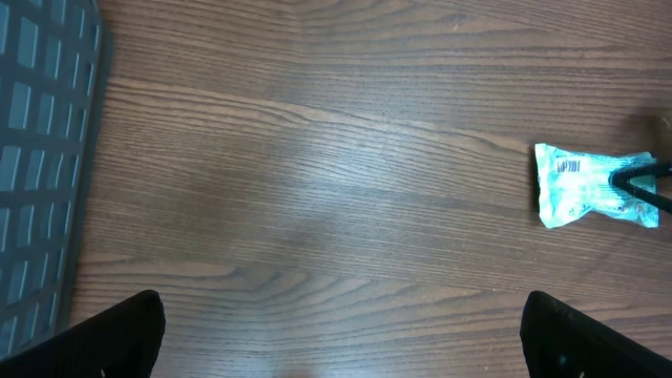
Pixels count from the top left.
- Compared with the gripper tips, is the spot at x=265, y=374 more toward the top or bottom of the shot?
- bottom
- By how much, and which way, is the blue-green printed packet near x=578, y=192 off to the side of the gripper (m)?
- right 0.251m
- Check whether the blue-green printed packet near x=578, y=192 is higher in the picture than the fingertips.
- yes
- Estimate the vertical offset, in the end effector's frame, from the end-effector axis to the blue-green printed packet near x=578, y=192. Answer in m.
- down 0.085m
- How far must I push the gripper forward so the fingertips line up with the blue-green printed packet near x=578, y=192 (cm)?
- about 24.5cm
